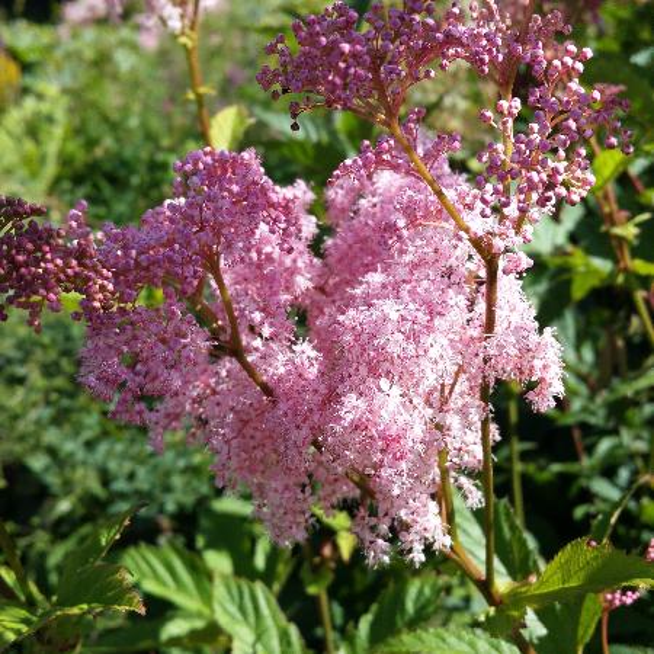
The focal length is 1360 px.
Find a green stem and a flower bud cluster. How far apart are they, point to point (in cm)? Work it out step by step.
Green stem: pixel (486, 429), depth ≈ 42.3 cm
Flower bud cluster: pixel (548, 140), depth ≈ 39.5 cm
Gap in the image plane ≈ 8.8 cm
Depth gap = 42.3 − 39.5 = 2.8 cm
Total distance = √(gap in the image plane² + depth gap²) = √(8.8² + 2.8²) = 9.2 cm
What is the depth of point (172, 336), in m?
0.420
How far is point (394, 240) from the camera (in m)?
0.420
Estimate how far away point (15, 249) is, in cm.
41.3
